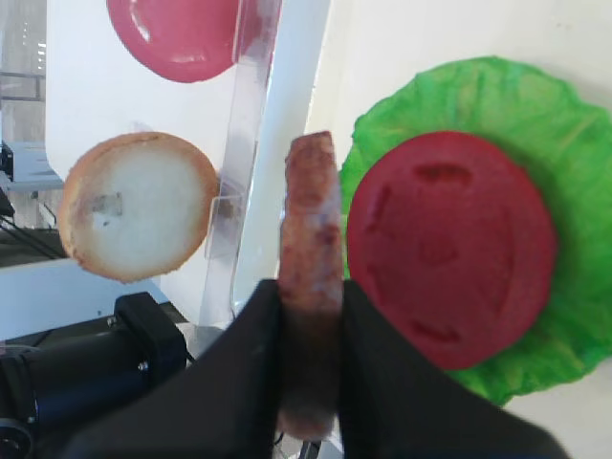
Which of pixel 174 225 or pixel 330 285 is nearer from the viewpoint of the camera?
pixel 330 285

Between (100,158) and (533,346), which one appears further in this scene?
(100,158)

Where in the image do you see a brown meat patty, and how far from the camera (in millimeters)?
[311,210], 105 millimeters

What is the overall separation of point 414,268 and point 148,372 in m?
0.34

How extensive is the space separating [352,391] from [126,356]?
392 millimetres

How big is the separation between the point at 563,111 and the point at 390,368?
105 mm

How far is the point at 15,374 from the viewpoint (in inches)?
14.78

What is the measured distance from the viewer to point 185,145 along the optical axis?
0.949 feet

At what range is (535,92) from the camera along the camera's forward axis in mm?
146

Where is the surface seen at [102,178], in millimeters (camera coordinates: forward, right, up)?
(260, -114, 20)

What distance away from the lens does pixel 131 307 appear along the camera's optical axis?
0.46 metres

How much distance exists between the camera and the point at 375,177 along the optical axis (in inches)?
7.25

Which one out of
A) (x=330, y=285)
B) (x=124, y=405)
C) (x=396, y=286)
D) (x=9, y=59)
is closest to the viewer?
(x=330, y=285)

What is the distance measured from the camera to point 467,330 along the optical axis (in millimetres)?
159

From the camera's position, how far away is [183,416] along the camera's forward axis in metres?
0.06

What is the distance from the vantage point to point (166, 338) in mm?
423

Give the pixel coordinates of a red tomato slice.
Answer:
(450, 258)

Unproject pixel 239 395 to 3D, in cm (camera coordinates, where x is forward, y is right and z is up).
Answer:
(6.8, -1.0, -2.6)

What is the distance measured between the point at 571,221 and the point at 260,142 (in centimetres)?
15.8
